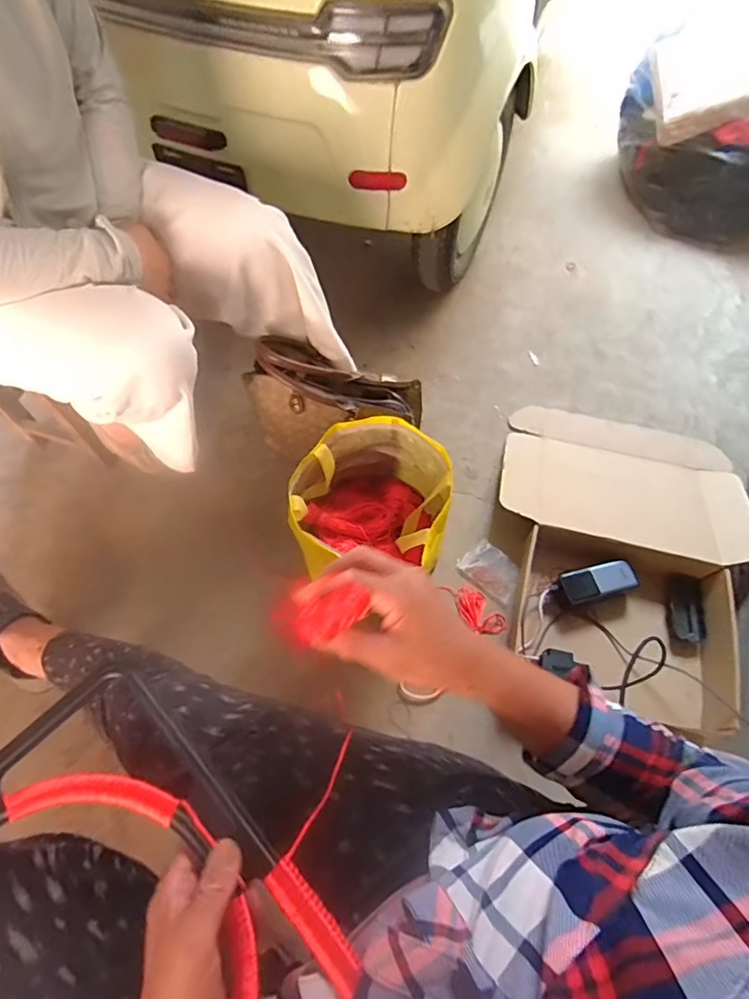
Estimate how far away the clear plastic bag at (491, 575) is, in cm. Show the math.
Edge pixels: (458, 560), (512, 605)
Real size ≈ 13.0 cm
Apparent size = √((512 - 458)² + (605 - 560)²) = 70 px
Focal length ≈ 510 px
Distance from the camera = focal length × real size / apparent size = 510 × 13.0 / 70 = 94.7 cm
